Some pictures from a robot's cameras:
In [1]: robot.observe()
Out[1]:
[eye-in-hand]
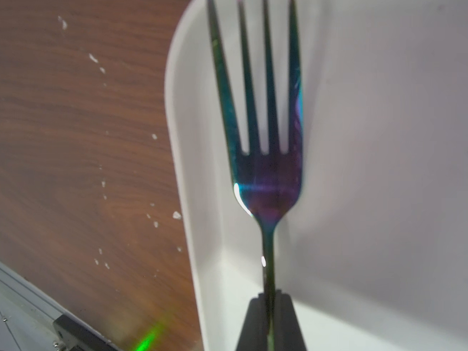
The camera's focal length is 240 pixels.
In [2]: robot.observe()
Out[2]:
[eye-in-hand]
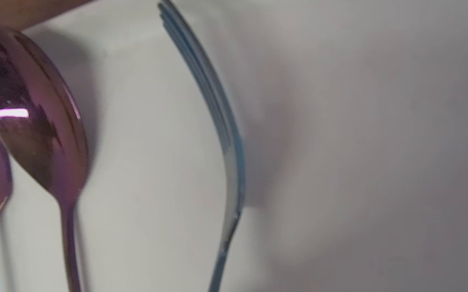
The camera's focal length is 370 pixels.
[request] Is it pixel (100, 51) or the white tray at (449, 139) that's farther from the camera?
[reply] pixel (100, 51)
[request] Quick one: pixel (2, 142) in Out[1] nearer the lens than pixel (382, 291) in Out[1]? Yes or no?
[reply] no
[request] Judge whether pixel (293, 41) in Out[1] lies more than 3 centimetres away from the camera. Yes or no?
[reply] yes
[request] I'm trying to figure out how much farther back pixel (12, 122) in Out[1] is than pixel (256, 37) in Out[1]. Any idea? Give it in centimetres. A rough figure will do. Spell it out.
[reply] eleven centimetres
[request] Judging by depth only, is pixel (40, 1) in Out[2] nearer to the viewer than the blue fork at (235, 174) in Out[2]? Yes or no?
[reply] no
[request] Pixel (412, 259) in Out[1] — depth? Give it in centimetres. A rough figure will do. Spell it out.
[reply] seven centimetres
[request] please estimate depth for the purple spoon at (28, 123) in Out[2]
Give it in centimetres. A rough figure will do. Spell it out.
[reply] eleven centimetres
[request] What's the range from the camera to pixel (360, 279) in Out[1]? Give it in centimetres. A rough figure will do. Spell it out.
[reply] eight centimetres
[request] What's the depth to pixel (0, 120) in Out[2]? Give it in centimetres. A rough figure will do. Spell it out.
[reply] eleven centimetres
